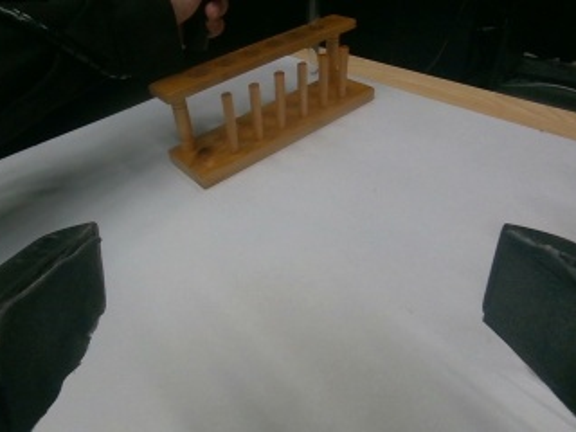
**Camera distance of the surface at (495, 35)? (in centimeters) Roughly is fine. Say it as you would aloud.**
One hundred forty-eight centimetres

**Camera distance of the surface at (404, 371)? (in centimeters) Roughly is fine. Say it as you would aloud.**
Twenty-three centimetres

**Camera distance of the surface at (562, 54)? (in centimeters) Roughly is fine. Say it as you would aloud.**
One hundred eighty-eight centimetres

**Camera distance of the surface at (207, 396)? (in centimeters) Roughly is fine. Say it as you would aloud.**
Twenty-two centimetres

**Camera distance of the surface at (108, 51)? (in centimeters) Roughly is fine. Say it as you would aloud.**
Twenty-nine centimetres

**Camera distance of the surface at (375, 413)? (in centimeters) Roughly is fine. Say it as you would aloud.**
Twenty-one centimetres

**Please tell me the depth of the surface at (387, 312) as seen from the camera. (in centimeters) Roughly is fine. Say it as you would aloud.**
Twenty-six centimetres

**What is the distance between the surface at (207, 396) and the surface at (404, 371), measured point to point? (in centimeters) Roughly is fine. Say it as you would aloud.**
Eleven centimetres

